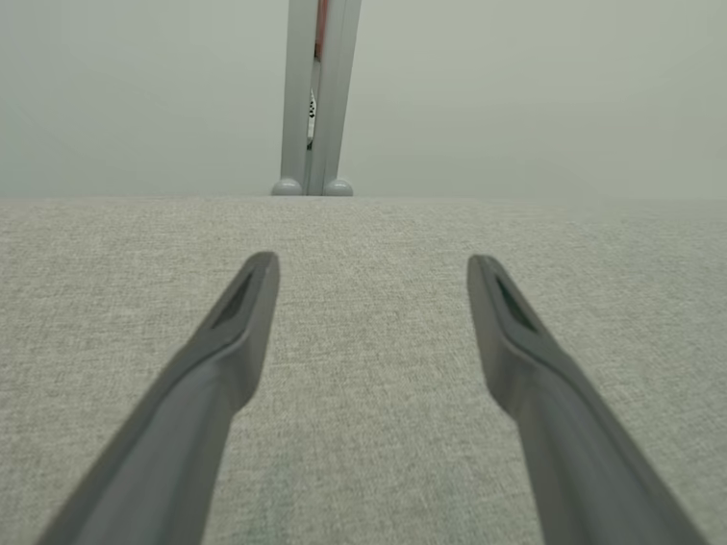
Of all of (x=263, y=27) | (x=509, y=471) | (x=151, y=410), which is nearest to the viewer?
(x=151, y=410)

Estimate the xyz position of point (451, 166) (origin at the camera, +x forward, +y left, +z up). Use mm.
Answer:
(665, -126, 152)

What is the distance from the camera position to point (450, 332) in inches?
7.66

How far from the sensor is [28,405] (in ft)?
0.455

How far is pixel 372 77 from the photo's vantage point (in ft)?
1.831

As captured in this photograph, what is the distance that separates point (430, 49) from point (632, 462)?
0.578m

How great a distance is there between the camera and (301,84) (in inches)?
21.33

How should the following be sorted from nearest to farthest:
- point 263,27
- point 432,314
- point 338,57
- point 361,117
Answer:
1. point 432,314
2. point 263,27
3. point 338,57
4. point 361,117

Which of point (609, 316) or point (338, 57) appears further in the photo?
point (338, 57)

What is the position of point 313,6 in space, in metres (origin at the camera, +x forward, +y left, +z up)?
(0.496, 0.055, 0.294)

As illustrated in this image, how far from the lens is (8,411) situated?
0.445ft

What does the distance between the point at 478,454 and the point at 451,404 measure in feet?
0.063

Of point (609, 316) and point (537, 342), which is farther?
point (609, 316)

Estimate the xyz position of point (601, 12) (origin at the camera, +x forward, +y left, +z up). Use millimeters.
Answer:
(593, -312, 340)

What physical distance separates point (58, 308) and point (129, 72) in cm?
40.4

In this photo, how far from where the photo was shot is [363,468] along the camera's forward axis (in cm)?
13.9

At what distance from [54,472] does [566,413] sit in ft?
0.423

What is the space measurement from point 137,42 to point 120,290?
398mm

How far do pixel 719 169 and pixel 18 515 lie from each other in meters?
1.070

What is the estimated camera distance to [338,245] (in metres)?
0.243

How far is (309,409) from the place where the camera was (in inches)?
6.00

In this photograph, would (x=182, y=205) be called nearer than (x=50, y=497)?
No

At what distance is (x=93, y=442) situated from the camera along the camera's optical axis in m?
0.132
